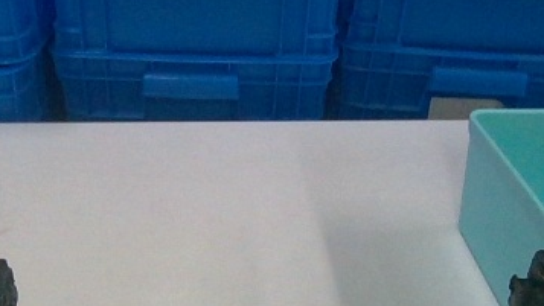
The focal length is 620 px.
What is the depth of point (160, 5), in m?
0.625
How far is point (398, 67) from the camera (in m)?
0.690
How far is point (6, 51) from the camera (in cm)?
61.0
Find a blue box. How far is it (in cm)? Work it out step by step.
Pixel: (134, 87)
Opposite edges: (62, 84), (326, 90)
Size in the image = √((326 - 62)² + (90 - 84)²) = 264 px
Real size ≈ 28.8 cm
Distance from the camera = focal length × real size / size in the image = 620 × 28.8 / 264 = 67.6 cm
